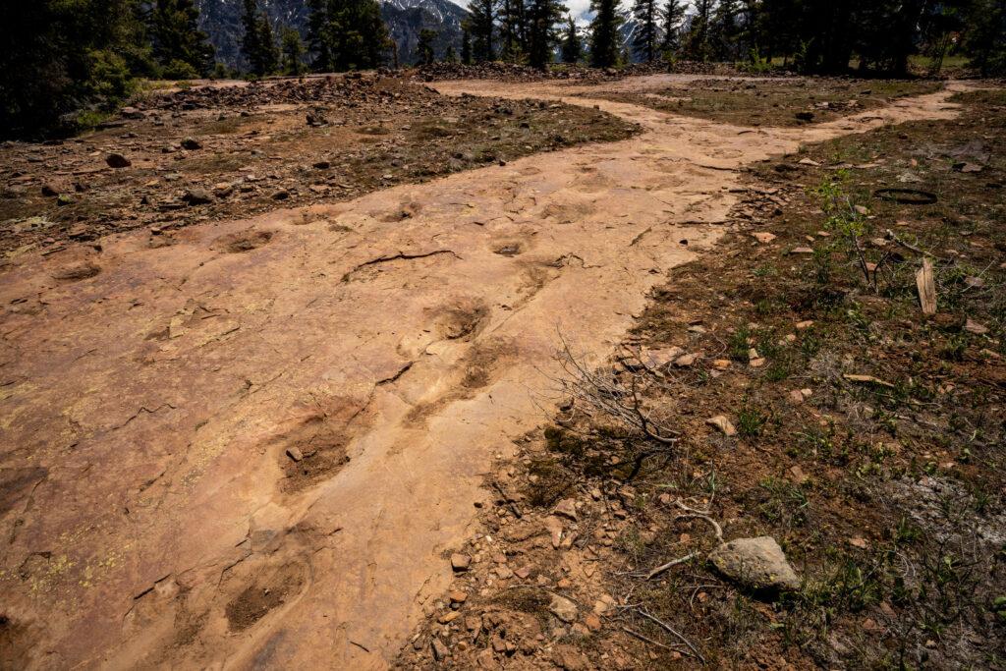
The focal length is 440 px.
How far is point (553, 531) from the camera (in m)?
2.205
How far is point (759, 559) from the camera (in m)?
1.879
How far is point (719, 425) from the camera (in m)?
2.643
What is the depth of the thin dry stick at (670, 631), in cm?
175.1
